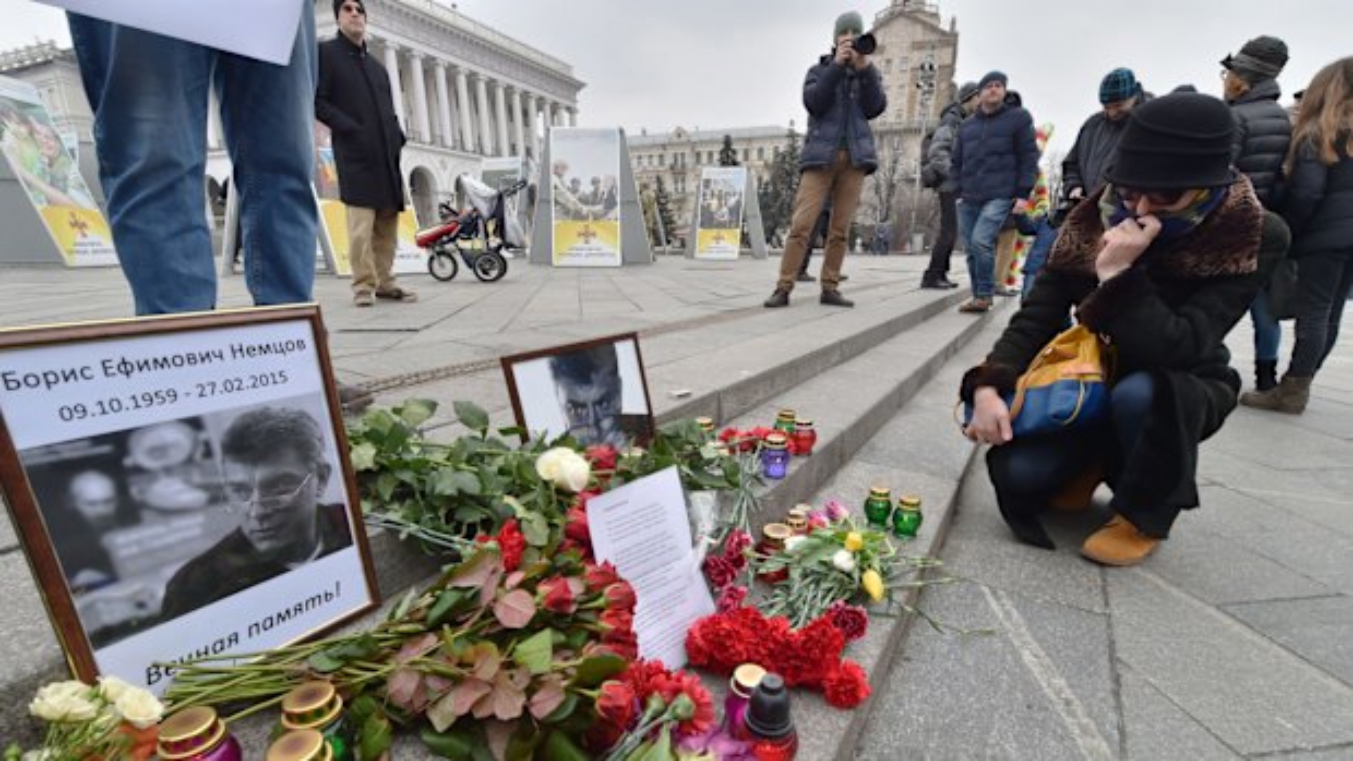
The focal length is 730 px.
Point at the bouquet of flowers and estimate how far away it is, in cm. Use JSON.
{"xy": [784, 650], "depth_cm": 108.1}
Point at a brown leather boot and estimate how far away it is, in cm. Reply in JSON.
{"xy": [1118, 544], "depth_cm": 161.6}
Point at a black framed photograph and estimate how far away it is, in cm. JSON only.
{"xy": [583, 391], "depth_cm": 145.2}
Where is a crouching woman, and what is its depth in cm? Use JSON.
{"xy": [1148, 321], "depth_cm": 146.9}
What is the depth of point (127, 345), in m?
0.838
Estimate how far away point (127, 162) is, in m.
1.275
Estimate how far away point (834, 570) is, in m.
1.308
